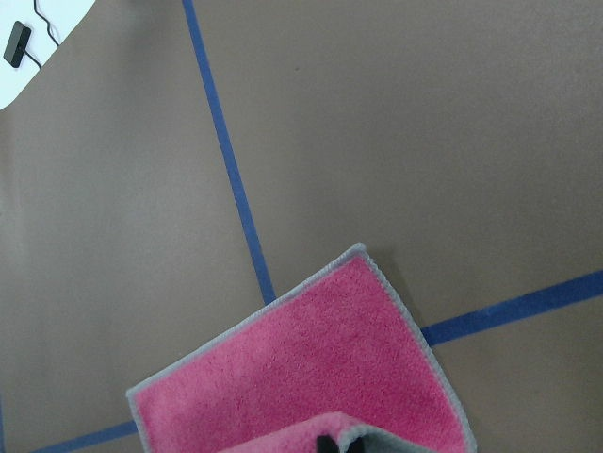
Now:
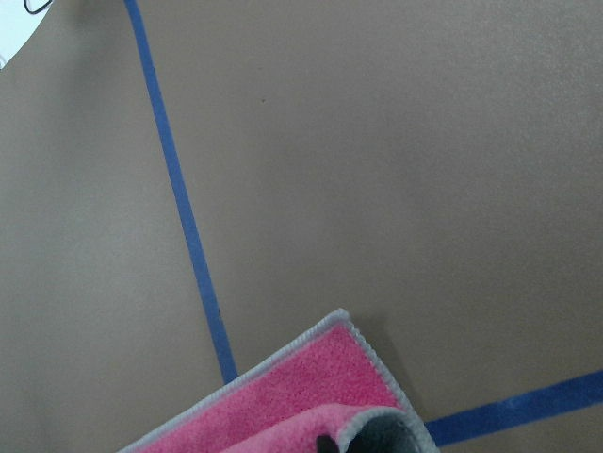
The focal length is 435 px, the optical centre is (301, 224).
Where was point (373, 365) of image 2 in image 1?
[383, 287]
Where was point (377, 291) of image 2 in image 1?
[388, 228]
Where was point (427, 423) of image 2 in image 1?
[422, 329]
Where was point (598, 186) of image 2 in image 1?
[566, 143]
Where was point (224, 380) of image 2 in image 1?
[265, 301]
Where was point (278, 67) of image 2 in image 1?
[310, 41]
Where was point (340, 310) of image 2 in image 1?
[359, 243]
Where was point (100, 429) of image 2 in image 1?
[163, 342]
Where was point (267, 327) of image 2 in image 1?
[299, 258]
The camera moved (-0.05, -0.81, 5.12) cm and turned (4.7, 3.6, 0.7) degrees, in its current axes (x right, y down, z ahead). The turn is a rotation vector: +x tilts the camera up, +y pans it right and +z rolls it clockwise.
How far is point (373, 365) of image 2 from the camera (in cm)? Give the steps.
Match in image 1: (383, 287)
Lens distortion: small
Without the rotation = (383, 287) rotated by (-4.7, -3.6, -0.7) degrees = (357, 322)
Parallax in y = 322 - 365 = -43 px
Pixels from centre = 322 - 224 = 98 px
Depth = (focal length * move down - pixels from centre * move ahead) / parallax = (435 * (-0.81) - 98 * 5.12) / (-43) = (-352.35 - 501.76) / (-43) = -854.11 / (-43) = 19.9 cm
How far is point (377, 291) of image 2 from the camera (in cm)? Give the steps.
Match in image 1: (388, 228)
Lens distortion: small
Without the rotation = (388, 228) rotated by (-4.7, -3.6, -0.7) degrees = (360, 263)
Parallax in y = 263 - 291 = -28 px
Pixels from centre = 263 - 224 = 39 px
Depth = (focal length * move down - pixels from centre * move ahead) / parallax = (435 * (-0.81) - 39 * 5.12) / (-28) = (-352.35 - 199.68) / (-28) = -552.03 / (-28) = 19.7 cm
